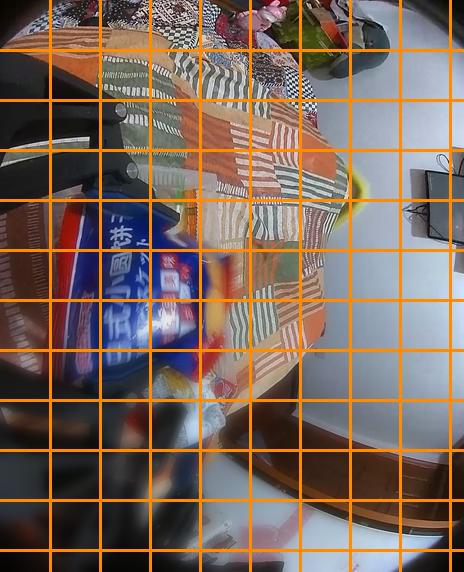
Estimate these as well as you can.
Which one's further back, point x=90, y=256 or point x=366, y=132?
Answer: point x=366, y=132
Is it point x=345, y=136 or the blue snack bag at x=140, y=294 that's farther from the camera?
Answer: point x=345, y=136
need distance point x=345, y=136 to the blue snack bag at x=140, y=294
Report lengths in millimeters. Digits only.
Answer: 1556
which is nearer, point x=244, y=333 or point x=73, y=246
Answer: point x=73, y=246
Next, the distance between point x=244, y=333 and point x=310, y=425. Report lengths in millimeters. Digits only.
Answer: 1983
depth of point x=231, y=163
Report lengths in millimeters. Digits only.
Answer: 363
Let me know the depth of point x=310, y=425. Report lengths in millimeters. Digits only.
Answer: 1779
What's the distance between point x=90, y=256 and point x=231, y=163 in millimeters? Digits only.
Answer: 361
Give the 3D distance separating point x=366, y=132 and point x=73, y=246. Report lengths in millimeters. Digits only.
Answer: 1552
